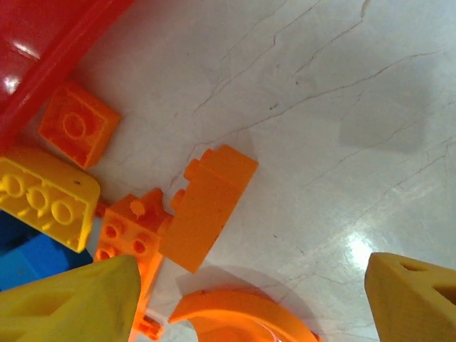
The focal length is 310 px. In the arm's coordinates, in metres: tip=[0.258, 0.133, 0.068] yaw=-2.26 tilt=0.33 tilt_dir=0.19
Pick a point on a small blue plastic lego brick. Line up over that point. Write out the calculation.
Small blue plastic lego brick: pixel (39, 259)
Going straight down, the gripper lands at: (281, 199)
Gap right in the picture ≈ -0.137 m
Gap up in the picture ≈ -0.044 m
Picture right, in the arm's axes = (cos(yaw), sin(yaw)) = (cos(-2.26), sin(-2.26)) = (-0.636, -0.772)
Picture up, in the arm's axes = (-sin(yaw), cos(yaw)) = (0.772, -0.636)
Move = gap right × picture right + gap up × picture up = -0.137 × (-0.636, -0.772) + (-0.044) × (0.772, -0.636) = (0.053, 0.134) m
Target = tip + move = (0.258, 0.133) + (0.053, 0.134) = (0.311, 0.267) m
Length of the move = √(0.053² + 0.134²) = 0.144 m
Lined up already (within 0.02 m)? 0.144 ≥ 0.02, so no
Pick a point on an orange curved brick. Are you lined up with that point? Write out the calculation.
Orange curved brick: pixel (221, 315)
Going straight down, the gripper lands at: (281, 199)
Gap right in the picture ≈ -0.029 m
Gap up in the picture ≈ -0.064 m
Picture right, in the arm's axes = (cos(yaw), sin(yaw)) = (cos(-2.26), sin(-2.26)) = (-0.636, -0.772)
Picture up, in the arm's axes = (-sin(yaw), cos(yaw)) = (0.772, -0.636)
Move = gap right × picture right + gap up × picture up = -0.029 × (-0.636, -0.772) + (-0.064) × (0.772, -0.636) = (-0.031, 0.063) m
Target = tip + move = (0.258, 0.133) + (-0.031, 0.063) = (0.227, 0.196) m
Length of the move = √((-0.031)² + 0.063²) = 0.070 m
Lined up (within 0.02 m)? 0.070 ≥ 0.02, so no
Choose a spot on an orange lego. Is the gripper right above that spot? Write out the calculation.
Orange lego: pixel (79, 124)
Going straight down, the gripper lands at: (281, 199)
Gap right in the picture ≈ -0.100 m
Gap up in the picture ≈ 0.034 m
Picture right, in the arm's axes = (cos(yaw), sin(yaw)) = (cos(-2.26), sin(-2.26)) = (-0.636, -0.772)
Picture up, in the arm's axes = (-sin(yaw), cos(yaw)) = (0.772, -0.636)
Move = gap right × picture right + gap up × picture up = -0.100 × (-0.636, -0.772) + 0.034 × (0.772, -0.636) = (0.090, 0.056) m
Target = tip + move = (0.258, 0.133) + (0.090, 0.056) = (0.348, 0.189) m
Length of the move = √(0.090² + 0.056²) = 0.106 m
Lined up (within 0.02 m)? 0.106 ≥ 0.02, so no
